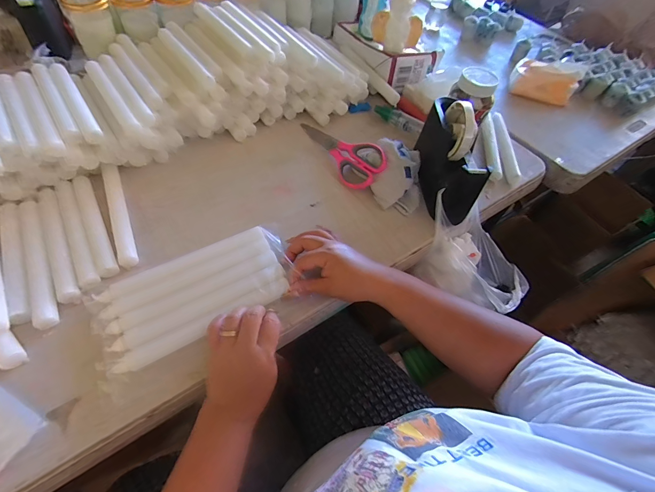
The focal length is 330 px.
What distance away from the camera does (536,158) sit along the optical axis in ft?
2.07

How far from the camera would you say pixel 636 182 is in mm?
1316

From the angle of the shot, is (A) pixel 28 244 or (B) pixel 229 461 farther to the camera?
(A) pixel 28 244

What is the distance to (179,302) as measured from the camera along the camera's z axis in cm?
39.2

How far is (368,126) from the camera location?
0.66m

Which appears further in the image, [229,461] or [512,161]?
[512,161]

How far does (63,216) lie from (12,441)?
27.0 cm

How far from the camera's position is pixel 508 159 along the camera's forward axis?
0.60m

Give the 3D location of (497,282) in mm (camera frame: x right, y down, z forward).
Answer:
(294, 63, 567)

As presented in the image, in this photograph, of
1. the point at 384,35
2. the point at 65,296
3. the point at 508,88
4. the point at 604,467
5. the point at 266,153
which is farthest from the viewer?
the point at 508,88

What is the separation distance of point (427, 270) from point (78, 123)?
0.54m

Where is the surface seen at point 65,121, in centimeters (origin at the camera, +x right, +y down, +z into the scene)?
(-35.0, -16.6, 43.7)

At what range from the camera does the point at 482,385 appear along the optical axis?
372 millimetres

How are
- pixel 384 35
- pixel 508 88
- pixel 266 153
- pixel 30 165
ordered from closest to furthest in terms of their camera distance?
pixel 30 165 → pixel 266 153 → pixel 384 35 → pixel 508 88

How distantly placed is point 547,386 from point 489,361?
69 mm

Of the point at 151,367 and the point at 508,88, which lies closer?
the point at 151,367

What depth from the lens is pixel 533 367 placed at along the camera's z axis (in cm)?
33.0

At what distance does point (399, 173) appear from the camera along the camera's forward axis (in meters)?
0.52

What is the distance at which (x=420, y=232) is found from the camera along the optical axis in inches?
19.68

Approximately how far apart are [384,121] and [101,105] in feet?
1.59

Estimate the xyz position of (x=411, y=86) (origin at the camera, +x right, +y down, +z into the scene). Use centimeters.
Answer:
(18.0, -34.0, 70.0)

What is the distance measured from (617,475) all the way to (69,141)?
0.62 metres

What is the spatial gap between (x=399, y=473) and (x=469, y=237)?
41.2 centimetres
